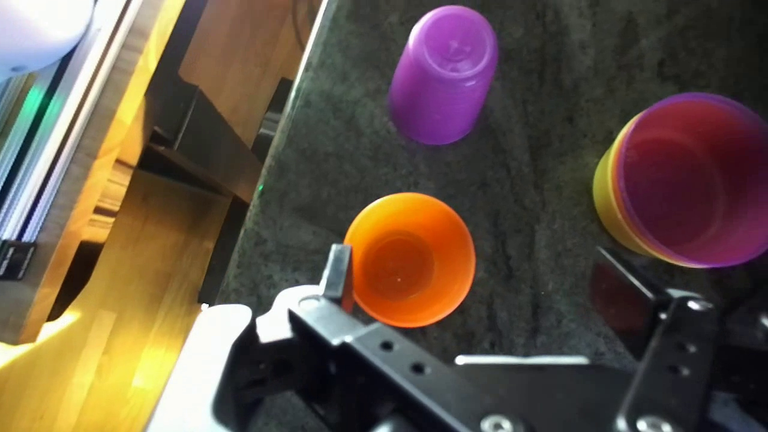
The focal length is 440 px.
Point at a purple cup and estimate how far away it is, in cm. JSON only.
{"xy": [446, 66], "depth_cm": 27.4}
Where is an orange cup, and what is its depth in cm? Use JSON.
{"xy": [409, 239], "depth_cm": 33.6}
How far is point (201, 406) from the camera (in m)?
0.082
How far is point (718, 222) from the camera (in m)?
0.337
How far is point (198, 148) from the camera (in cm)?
69.9
